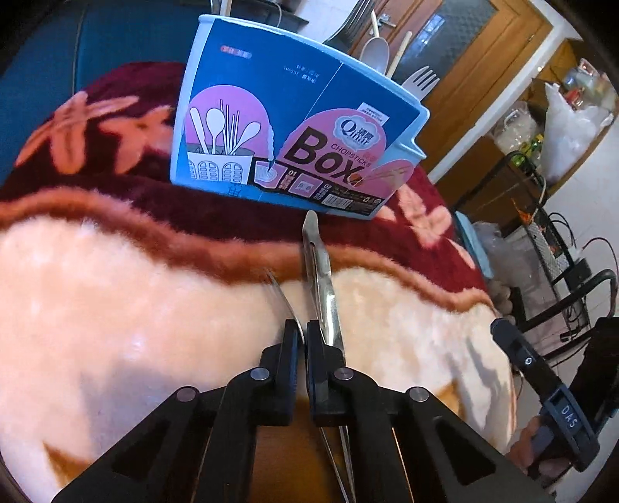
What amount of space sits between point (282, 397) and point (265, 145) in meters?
0.13

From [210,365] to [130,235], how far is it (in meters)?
0.08

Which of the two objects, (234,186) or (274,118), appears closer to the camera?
(274,118)

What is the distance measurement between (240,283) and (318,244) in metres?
0.06

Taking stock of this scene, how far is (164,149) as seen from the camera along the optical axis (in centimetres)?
15.6

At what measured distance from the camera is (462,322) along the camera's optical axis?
20.1cm

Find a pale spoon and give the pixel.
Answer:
(374, 49)

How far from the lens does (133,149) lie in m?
0.14

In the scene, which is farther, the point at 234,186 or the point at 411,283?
the point at 411,283

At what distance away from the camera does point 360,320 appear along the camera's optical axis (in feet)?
0.49

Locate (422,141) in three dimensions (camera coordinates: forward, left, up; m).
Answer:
(1.178, -0.716, 0.746)

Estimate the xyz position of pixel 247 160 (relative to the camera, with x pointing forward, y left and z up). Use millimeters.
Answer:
(134, 35, 64)

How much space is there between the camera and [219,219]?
0.463 feet

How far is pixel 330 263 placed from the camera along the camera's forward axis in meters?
0.16

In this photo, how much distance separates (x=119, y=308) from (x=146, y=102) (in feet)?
0.75

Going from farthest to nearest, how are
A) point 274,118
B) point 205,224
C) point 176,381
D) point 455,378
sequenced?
point 455,378 → point 205,224 → point 274,118 → point 176,381

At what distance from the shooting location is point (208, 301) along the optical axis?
11.3 centimetres

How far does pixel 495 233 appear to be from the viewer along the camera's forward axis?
0.51 meters
